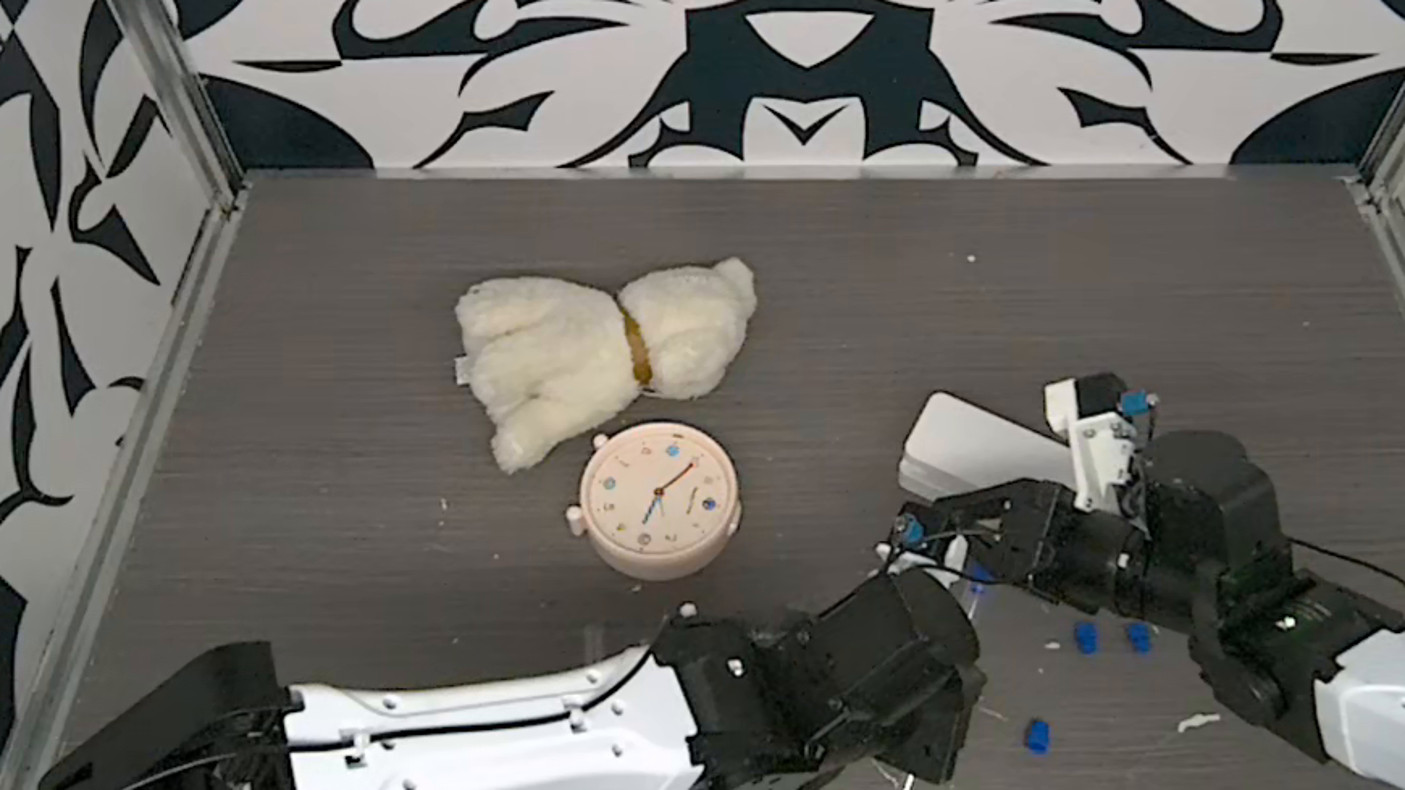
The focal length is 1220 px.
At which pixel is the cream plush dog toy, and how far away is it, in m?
(545, 359), 0.964 m
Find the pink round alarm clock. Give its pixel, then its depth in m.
(659, 498), 0.967 m
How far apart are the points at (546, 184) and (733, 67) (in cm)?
23.0
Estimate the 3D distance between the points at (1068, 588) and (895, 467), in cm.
26.6
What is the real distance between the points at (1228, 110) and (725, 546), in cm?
67.8
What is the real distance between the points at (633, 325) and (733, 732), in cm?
48.9
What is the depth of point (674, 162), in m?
1.264
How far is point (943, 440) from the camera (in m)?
0.987
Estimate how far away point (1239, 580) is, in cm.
65.5
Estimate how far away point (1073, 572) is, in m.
0.735
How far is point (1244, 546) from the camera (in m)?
0.648
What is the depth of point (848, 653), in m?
0.594
